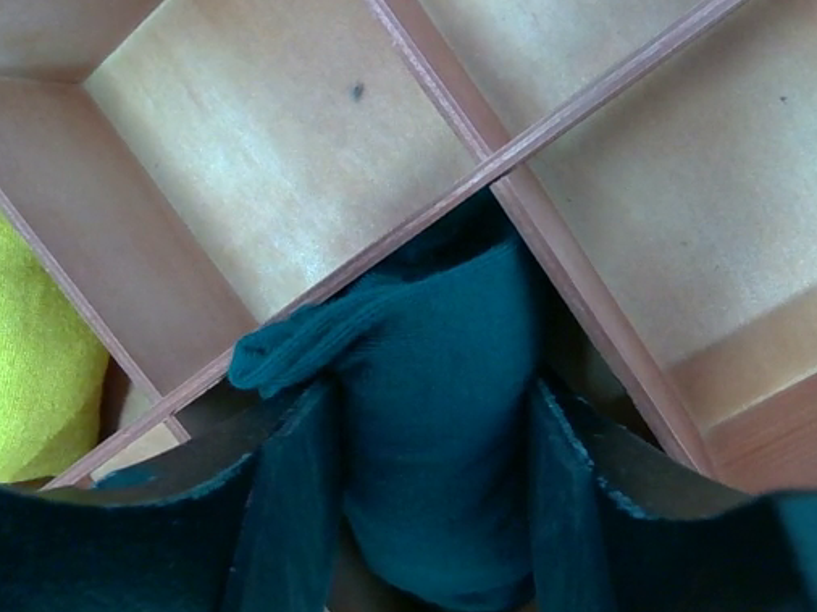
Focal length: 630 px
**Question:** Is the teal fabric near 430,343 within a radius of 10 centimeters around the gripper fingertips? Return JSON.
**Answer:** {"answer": true}

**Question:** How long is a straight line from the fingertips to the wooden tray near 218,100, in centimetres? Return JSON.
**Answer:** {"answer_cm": 8.6}

